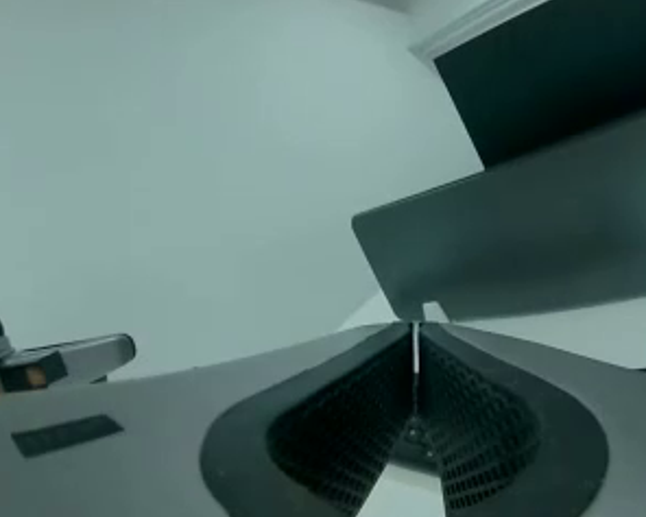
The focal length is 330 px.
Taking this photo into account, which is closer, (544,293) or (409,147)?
(544,293)

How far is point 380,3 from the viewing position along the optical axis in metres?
2.634

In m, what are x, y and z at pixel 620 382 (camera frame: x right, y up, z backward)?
(0.064, -0.035, -0.058)

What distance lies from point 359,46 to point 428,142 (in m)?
0.995

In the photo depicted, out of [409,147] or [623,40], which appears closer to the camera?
[623,40]

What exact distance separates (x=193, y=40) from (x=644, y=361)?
6.374 feet

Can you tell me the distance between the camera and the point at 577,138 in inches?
12.04

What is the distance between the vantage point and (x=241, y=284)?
1444mm

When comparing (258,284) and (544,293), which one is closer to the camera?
(544,293)

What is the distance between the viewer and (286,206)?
1.641 metres

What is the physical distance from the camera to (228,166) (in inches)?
58.53

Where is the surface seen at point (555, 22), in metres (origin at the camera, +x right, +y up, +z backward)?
(0.338, 0.345, -0.324)

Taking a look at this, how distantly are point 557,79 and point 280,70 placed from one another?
171.3cm

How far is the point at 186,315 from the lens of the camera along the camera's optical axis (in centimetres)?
129.7

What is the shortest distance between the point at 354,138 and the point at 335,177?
14.45 inches

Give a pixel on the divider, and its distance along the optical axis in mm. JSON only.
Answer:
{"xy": [605, 221], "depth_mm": 326}

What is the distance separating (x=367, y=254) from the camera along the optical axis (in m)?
0.649

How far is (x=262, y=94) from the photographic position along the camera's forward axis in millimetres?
1654
